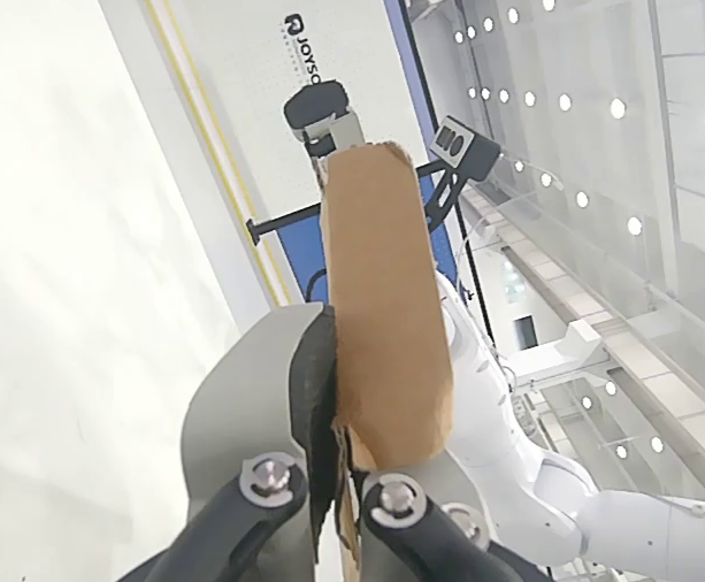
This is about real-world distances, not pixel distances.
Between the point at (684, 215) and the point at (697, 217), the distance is 0.154 meters.
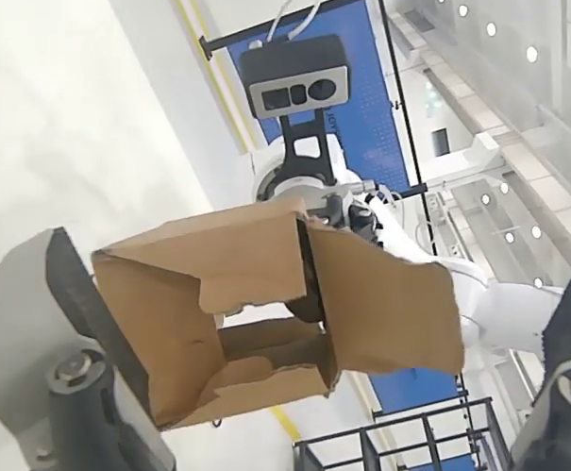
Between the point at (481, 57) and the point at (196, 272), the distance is 8.051 meters.
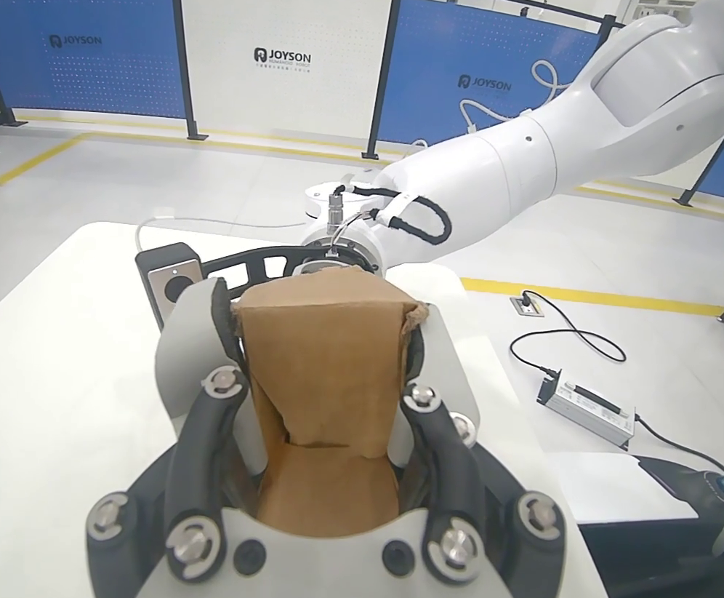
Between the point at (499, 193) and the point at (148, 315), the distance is 0.378 meters.
